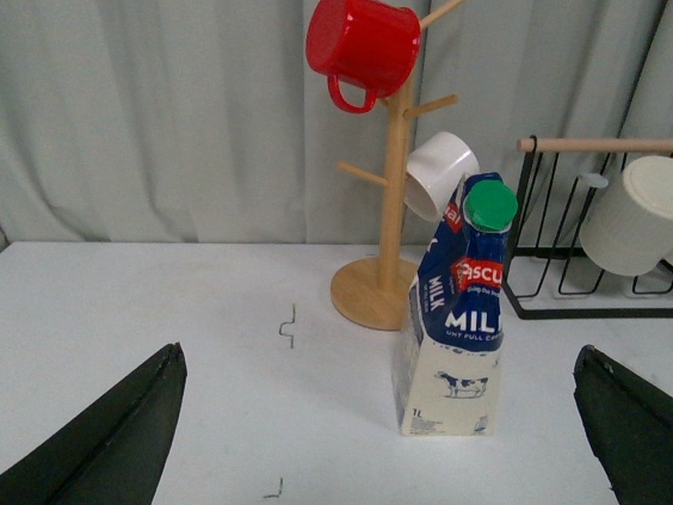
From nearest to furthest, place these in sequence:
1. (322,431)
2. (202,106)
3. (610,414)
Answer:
(610,414), (322,431), (202,106)

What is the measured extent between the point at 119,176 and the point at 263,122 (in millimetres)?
186

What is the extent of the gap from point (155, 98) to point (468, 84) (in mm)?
334

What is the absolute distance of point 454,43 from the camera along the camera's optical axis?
47.3 cm

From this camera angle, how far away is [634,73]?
515 mm

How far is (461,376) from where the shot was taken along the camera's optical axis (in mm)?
331

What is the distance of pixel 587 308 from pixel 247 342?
0.367m

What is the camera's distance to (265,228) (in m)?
0.612

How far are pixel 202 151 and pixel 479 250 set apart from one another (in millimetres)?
357

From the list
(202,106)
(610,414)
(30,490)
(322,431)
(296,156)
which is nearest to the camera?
(30,490)

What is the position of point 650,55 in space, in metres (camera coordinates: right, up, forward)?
(0.327, 0.205, 0.495)

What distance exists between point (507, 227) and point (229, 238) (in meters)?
0.418

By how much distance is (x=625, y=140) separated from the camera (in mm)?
485

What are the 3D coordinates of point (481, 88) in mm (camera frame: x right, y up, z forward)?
(154, 173, 504)

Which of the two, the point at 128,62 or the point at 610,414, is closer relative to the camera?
the point at 610,414

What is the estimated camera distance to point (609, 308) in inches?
20.65

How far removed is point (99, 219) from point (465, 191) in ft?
1.600

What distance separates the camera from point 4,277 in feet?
1.855

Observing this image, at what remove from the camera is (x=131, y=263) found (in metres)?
0.596

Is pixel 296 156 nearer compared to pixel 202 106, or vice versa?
pixel 202 106

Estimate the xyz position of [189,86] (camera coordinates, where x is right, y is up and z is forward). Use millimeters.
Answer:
(-152, 171, 486)

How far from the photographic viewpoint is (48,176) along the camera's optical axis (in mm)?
560
